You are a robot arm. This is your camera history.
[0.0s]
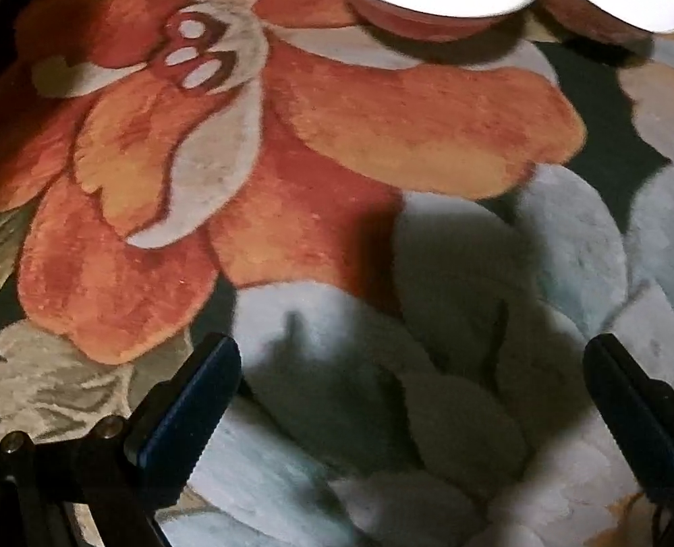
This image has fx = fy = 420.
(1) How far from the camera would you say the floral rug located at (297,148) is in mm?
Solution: 184
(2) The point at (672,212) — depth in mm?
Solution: 174
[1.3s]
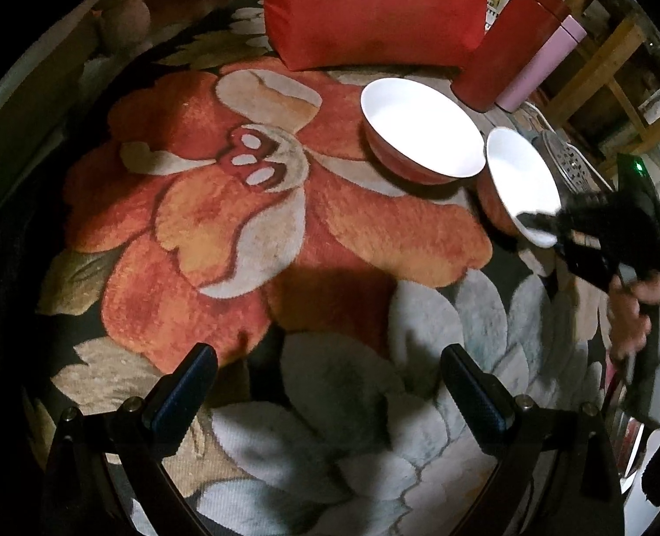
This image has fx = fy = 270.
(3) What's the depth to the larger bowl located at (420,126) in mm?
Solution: 209
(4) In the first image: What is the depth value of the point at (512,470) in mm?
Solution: 159
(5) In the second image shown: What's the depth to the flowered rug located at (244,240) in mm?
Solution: 170
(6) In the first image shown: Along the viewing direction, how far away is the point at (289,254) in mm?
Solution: 177
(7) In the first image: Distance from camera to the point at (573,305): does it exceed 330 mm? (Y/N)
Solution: N
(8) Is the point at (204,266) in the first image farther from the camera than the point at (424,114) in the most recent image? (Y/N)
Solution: N
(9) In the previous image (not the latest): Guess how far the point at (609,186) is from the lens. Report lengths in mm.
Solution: 178
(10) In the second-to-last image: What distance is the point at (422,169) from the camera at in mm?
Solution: 181
